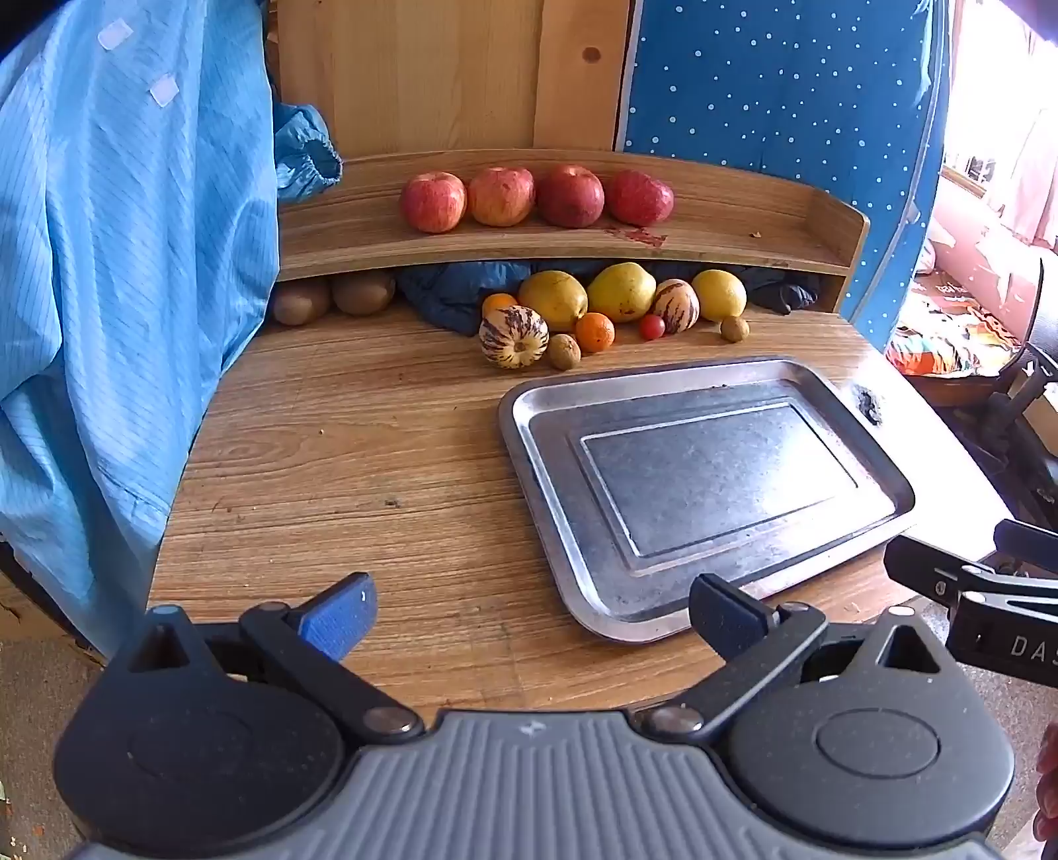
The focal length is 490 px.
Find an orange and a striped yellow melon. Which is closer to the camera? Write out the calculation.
Orange: at (593, 329), depth ≈ 39.2 cm
Striped yellow melon: at (512, 333), depth ≈ 35.2 cm
Comparison: 35.2 < 39.2
Closer to the camera: striped yellow melon
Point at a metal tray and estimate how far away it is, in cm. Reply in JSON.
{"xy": [655, 475], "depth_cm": 31.5}
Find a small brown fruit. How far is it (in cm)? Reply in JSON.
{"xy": [732, 327], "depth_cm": 43.0}
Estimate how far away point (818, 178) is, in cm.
48.5
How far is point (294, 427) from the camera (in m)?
0.324
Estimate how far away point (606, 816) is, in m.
0.044
